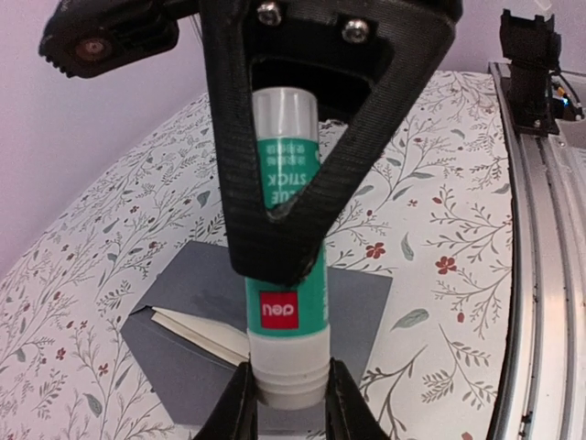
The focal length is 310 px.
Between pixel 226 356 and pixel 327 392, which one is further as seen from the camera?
pixel 226 356

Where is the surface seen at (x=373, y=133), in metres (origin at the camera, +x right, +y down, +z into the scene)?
(0.019, -0.019, 0.067)

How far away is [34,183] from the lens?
0.472 m

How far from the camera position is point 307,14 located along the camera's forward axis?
6.3 centimetres

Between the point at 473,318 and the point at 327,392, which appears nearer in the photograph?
the point at 327,392

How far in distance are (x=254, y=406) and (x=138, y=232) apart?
14.08 inches

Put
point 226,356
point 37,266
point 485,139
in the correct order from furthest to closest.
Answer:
point 37,266 → point 485,139 → point 226,356

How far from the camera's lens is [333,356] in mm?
198

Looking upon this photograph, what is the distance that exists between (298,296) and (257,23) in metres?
0.070

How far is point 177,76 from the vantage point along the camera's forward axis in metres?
0.743

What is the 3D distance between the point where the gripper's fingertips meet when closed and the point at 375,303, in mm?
145

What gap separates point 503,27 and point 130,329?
0.575 metres

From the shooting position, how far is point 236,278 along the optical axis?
26.9 cm

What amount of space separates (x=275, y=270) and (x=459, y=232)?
237 mm

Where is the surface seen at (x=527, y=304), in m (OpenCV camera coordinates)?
(0.179, 0.067, 0.182)

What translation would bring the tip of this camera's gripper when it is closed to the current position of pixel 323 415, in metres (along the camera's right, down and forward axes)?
(0.020, 0.073, 0.073)

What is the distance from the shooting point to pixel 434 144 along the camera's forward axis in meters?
0.355

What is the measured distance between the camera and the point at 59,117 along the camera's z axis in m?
0.496

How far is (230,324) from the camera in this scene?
0.751 ft

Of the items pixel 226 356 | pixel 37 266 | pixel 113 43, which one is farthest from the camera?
pixel 37 266

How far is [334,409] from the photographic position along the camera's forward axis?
0.070m

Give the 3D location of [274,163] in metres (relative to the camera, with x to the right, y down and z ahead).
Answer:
(-0.004, -0.013, 0.075)

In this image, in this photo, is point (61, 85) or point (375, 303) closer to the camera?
point (375, 303)

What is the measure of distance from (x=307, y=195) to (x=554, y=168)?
1.181 ft

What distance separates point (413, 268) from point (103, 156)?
65.6 cm

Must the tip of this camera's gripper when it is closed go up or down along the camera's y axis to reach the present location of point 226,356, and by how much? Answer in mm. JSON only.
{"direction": "down", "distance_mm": 54}

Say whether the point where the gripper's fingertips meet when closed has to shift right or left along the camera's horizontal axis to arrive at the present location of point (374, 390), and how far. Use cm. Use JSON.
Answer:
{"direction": "right", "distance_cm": 5.5}
